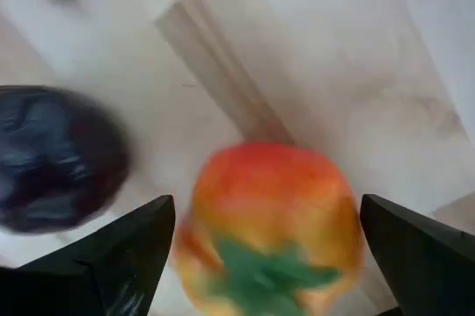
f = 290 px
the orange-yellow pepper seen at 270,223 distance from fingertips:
1.0 centimeters
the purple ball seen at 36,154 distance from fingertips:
8.4 centimeters
